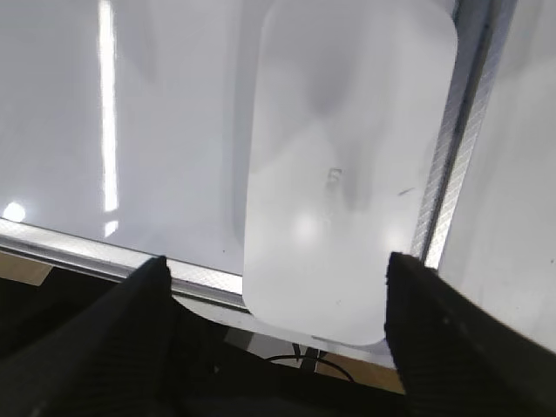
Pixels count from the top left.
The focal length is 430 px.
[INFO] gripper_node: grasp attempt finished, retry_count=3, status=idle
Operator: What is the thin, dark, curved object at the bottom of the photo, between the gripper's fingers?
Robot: A black cable
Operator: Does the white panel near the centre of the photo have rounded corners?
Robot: Yes, its corners are rounded.
Operator: what is distance of the point at pixel (x=348, y=174) to the camera
Robot: 14.5 cm
Operator: From the camera, how far is the surface at (x=464, y=117)?
Robot: 16.0 cm
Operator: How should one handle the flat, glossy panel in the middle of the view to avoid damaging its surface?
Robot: Hold it gently by its edges
Operator: Which object, the surface at (x=304, y=84) or the surface at (x=301, y=387), has more distance to the camera?
Robot: the surface at (x=301, y=387)
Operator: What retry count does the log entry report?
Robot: 3 retries
